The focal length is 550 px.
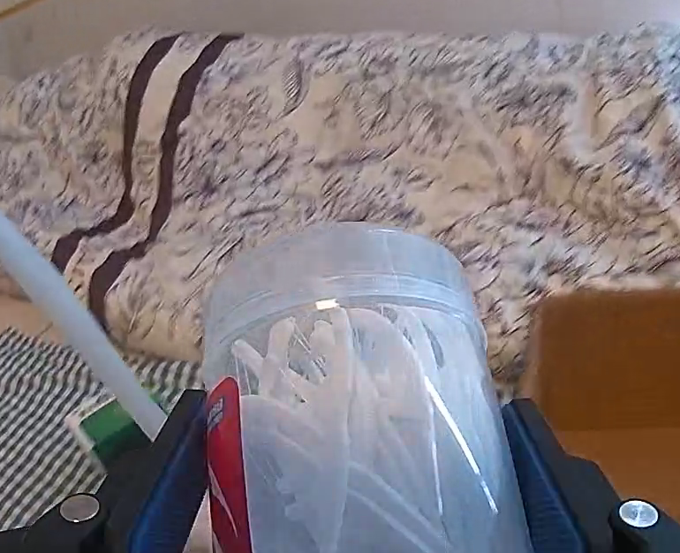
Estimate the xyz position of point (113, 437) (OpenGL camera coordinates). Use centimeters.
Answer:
(-20.7, -14.7, -45.3)

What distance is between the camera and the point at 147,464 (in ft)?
0.292

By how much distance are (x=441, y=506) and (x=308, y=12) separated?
1.316m

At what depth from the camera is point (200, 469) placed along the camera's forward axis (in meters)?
0.101

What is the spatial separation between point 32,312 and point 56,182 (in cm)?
24.8

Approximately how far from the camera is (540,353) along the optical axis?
38.1cm

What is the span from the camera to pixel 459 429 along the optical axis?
0.087 m

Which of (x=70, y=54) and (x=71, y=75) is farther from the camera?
(x=70, y=54)

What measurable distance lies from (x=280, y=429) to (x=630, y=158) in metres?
0.589

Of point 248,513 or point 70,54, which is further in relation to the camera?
point 70,54

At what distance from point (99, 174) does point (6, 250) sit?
0.836m

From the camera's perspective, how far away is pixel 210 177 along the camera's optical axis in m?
0.848

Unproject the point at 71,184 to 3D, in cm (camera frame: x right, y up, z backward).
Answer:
(-50.3, 16.9, -92.6)

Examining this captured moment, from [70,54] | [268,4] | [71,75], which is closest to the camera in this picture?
[71,75]

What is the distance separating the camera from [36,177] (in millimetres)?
912

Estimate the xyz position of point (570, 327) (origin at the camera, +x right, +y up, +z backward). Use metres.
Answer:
(0.173, -0.039, -0.385)

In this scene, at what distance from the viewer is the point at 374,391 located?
0.293 feet

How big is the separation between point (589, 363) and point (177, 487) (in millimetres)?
385

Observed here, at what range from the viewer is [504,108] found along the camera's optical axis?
0.686 meters

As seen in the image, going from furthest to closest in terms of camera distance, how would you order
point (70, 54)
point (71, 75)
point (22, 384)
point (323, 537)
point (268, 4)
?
point (70, 54), point (268, 4), point (71, 75), point (22, 384), point (323, 537)

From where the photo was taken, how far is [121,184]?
3.002 ft

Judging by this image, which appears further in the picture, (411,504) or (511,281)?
(511,281)

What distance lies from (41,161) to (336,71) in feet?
1.952
